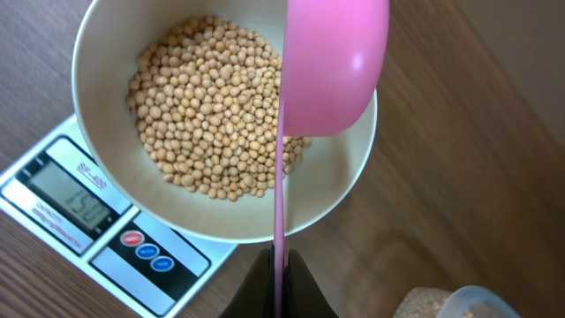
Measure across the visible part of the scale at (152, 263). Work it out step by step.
Real size ~ 15.2 cm
Opposite edges: (26, 153), (198, 290)
Apparent size = sqrt((198 - 26)**2 + (290 - 153)**2) = 220 px
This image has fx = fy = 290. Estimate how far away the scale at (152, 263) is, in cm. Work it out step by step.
Depth = focal length * real size / apparent size = 290 * 15.2 / 220 = 20.0 cm
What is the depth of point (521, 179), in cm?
38.4
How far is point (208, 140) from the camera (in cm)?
19.1
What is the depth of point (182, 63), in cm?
19.3
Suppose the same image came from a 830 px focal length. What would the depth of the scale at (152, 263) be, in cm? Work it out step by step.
Depth = focal length * real size / apparent size = 830 * 15.2 / 220 = 57.3 cm
